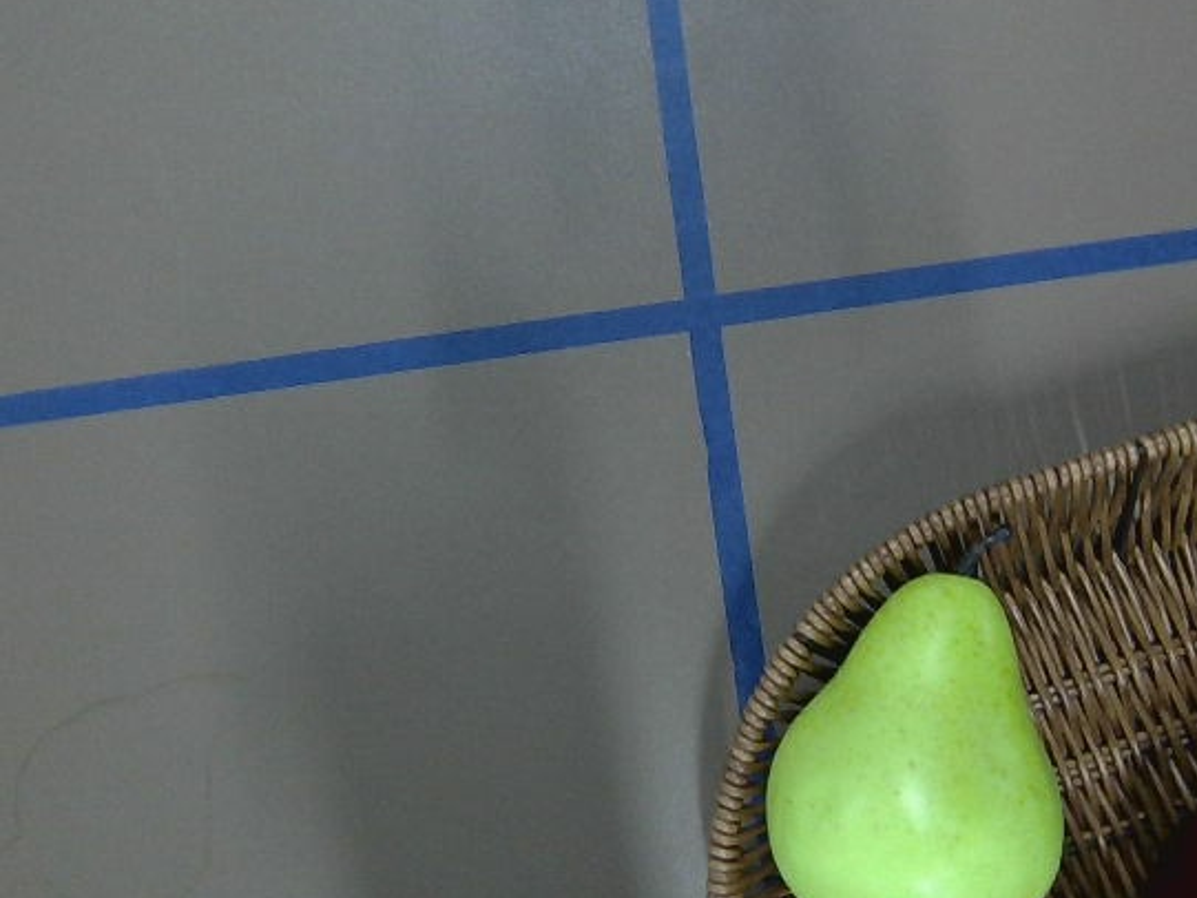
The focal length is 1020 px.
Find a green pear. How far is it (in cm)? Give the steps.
Location: (912, 786)
Edges: (768, 815), (1037, 733)
Span in the image = √((1037 - 768)² + (815 - 733)²) = 281 px
True span ≈ 6.9 cm
Distance = focal length × true span / span in the image = 1020 × 6.9 / 281 = 25.0 cm
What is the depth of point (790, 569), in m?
0.313
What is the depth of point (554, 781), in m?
0.311
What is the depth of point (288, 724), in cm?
31.2
